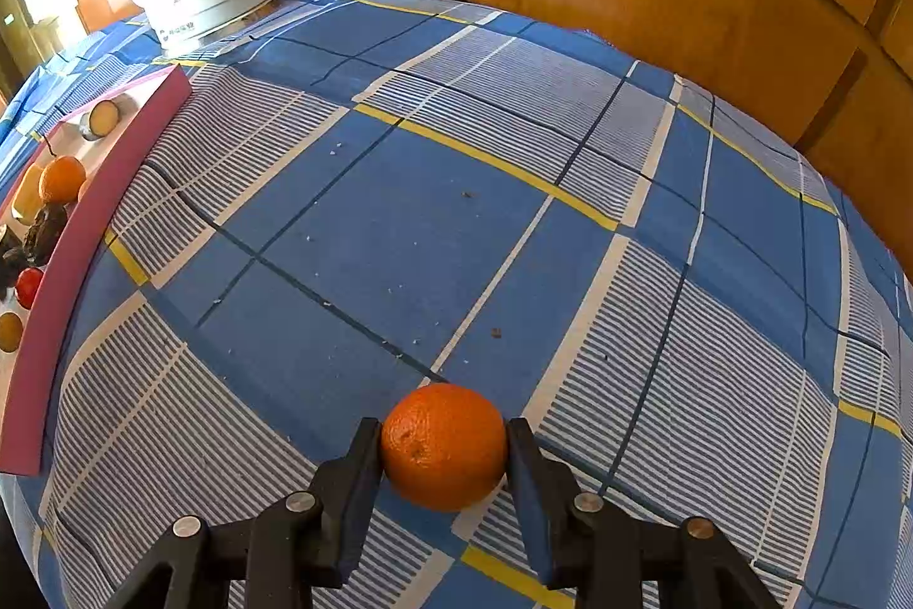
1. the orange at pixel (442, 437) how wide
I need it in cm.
3.5
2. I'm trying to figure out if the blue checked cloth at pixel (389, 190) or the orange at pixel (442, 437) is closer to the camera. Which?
orange
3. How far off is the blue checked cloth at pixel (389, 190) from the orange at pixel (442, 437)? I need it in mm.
124
